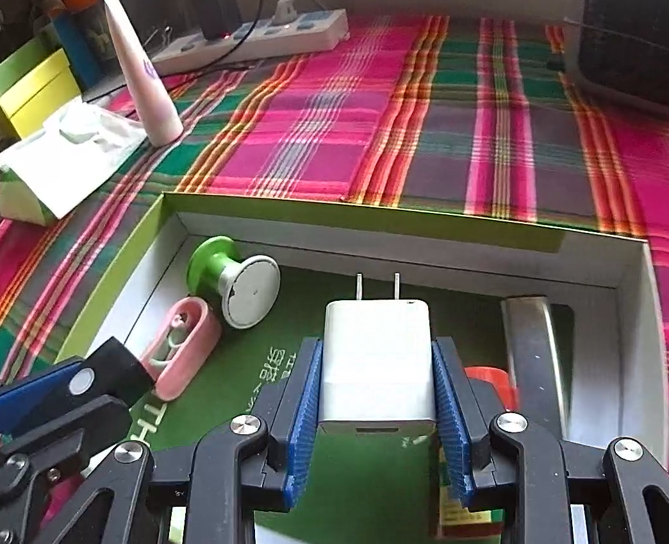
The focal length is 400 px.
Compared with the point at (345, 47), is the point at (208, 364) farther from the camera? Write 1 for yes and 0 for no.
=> 0
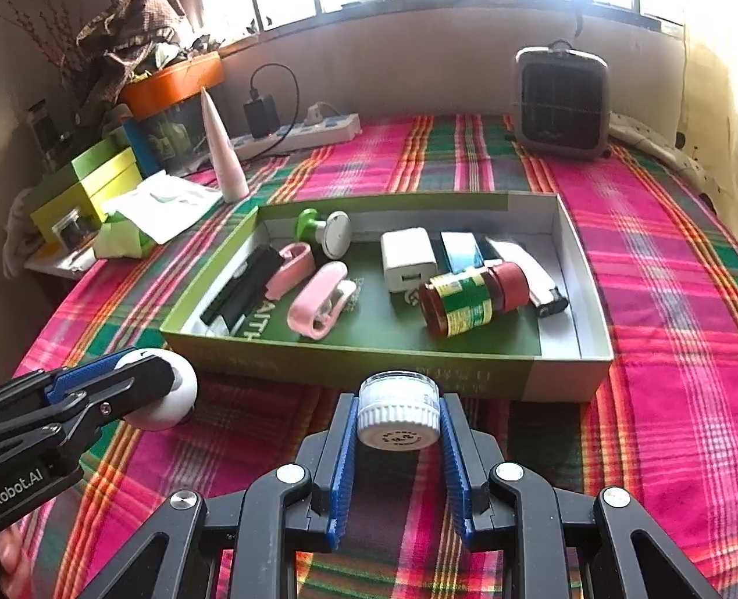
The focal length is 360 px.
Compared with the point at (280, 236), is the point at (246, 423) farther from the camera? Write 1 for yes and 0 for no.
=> 0
